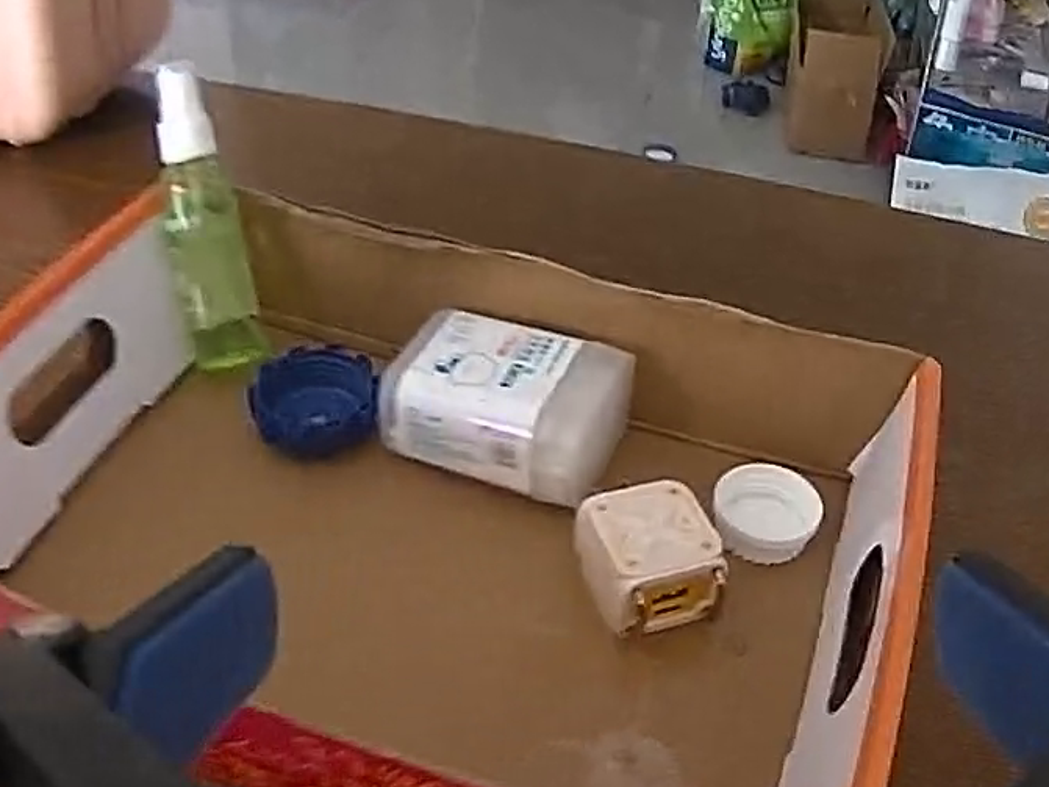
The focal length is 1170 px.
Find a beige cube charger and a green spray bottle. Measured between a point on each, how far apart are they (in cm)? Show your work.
Beige cube charger: at (654, 559), depth ≈ 38.6 cm
Green spray bottle: at (205, 243), depth ≈ 46.2 cm
Difference across the image ≈ 21.3 cm
Depth difference = 46.2 - 38.6 = 7.6 cm
Total distance = √(difference across the image² + depth difference²) = √(21.3² + 7.6²) = 22.6 cm
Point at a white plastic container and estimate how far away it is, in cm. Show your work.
Location: (505, 407)
Opposite edges: (385, 373), (620, 436)
Size in the image = √((620 - 385)² + (436 - 373)²) = 243 px
Actual size ≈ 9.3 cm
Distance from the camera = focal length × actual size / size in the image = 1170 × 9.3 / 243 = 44.8 cm
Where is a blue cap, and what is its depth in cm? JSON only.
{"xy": [310, 399], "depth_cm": 45.7}
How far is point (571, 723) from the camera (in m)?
0.363
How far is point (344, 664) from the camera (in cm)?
37.1
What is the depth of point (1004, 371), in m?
0.552
